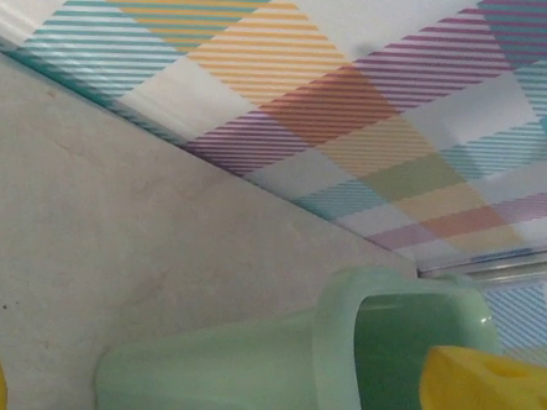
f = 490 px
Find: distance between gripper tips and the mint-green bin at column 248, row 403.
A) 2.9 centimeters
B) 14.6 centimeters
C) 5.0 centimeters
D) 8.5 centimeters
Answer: B)
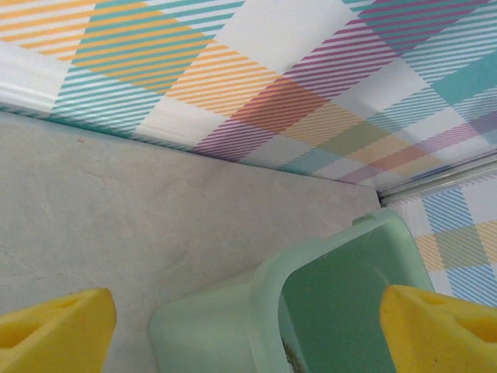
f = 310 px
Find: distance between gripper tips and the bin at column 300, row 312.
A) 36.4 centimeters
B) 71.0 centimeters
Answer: A)
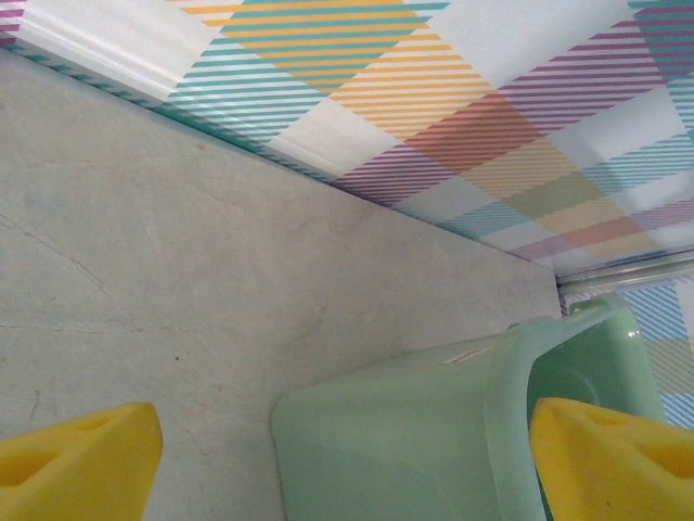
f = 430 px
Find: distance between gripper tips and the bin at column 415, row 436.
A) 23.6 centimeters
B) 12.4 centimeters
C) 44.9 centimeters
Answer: B)
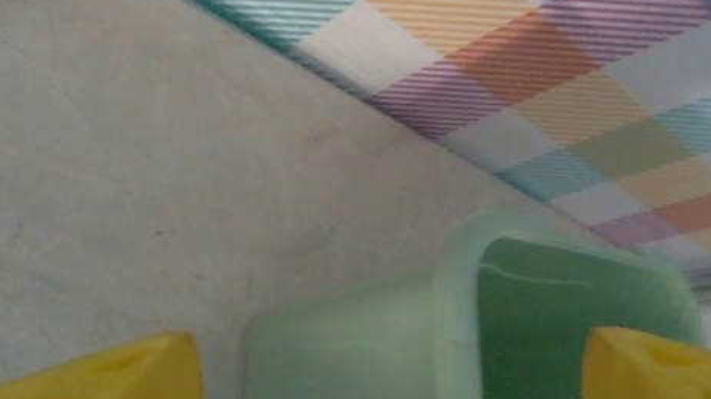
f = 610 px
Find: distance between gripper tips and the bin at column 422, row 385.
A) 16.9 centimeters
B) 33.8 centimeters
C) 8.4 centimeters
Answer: A)
